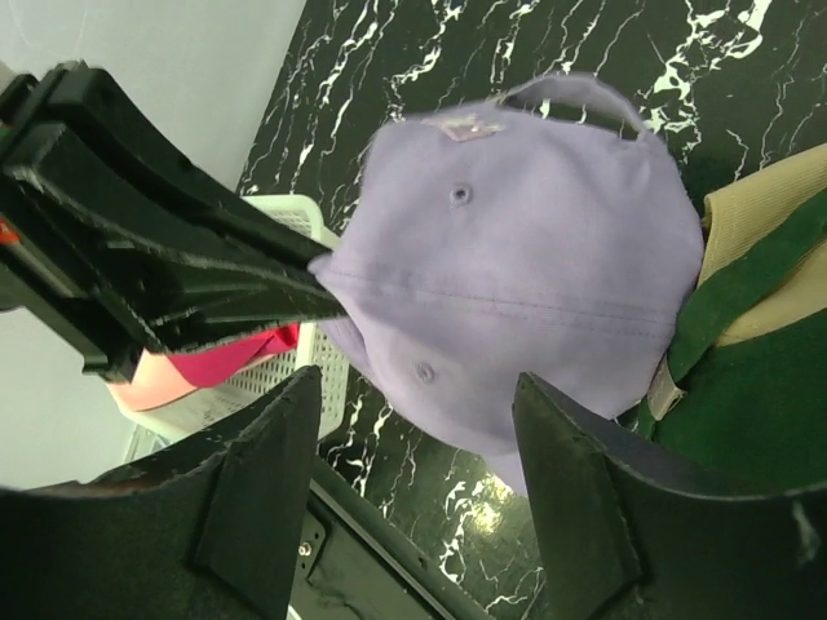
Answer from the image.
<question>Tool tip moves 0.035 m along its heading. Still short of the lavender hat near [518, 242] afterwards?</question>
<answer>yes</answer>
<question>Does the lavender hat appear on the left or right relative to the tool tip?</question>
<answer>right</answer>
